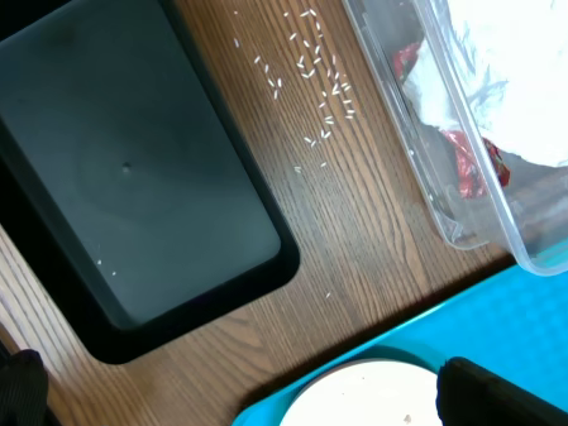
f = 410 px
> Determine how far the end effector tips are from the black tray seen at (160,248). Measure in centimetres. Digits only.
26.1
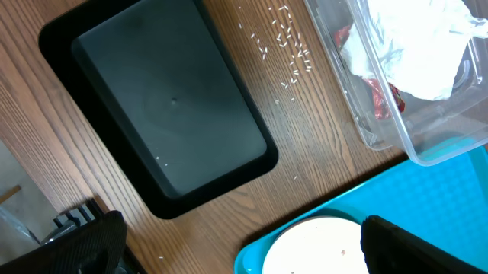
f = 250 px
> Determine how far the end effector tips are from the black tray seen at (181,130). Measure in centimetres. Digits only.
26.2
